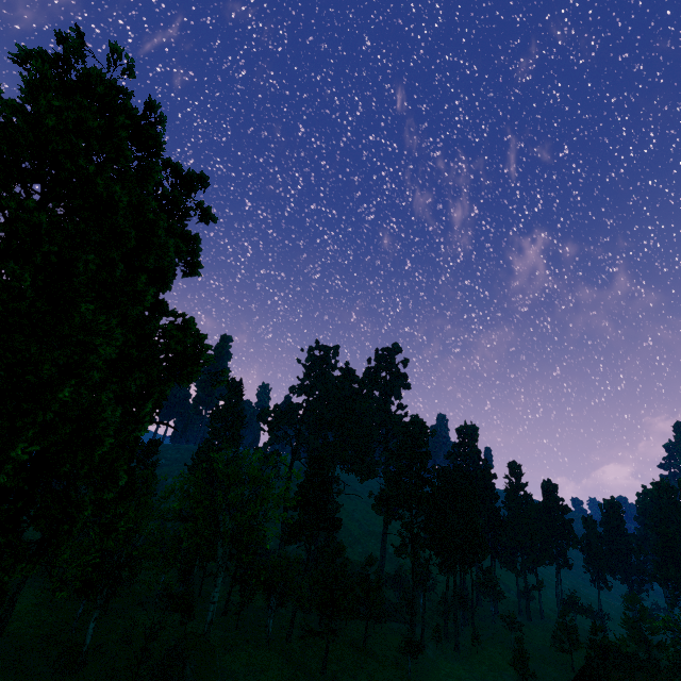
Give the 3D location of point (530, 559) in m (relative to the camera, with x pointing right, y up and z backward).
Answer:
(44.10, -50.77, -79.06)

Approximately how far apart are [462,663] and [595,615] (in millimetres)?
39252

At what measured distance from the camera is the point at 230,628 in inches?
1813

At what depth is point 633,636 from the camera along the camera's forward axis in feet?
202

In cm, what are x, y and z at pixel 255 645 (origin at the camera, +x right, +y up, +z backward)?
(-1048, -3777, -4219)

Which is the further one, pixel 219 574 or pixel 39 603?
pixel 39 603

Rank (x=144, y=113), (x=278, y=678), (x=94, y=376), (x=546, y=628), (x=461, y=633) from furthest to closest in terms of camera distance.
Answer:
(x=546, y=628) → (x=461, y=633) → (x=278, y=678) → (x=144, y=113) → (x=94, y=376)

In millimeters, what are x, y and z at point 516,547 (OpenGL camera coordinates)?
(41019, -48207, -79312)

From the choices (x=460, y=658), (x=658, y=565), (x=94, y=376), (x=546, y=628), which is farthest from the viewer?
(x=658, y=565)

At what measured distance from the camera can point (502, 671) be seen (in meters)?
55.4

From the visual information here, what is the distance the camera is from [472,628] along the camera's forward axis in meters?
64.9

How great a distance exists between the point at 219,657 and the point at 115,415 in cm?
4263

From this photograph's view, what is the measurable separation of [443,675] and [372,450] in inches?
1442

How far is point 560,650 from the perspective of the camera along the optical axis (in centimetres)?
6022

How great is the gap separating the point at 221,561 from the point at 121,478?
38.0 metres

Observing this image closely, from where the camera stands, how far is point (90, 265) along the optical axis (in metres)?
9.98

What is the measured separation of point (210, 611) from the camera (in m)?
38.9

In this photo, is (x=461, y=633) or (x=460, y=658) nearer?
(x=460, y=658)

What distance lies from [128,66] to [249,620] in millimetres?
65167

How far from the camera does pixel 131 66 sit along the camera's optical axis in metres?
12.4

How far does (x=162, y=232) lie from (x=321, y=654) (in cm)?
5649

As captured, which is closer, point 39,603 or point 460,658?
point 39,603

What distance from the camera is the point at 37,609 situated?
43906 millimetres
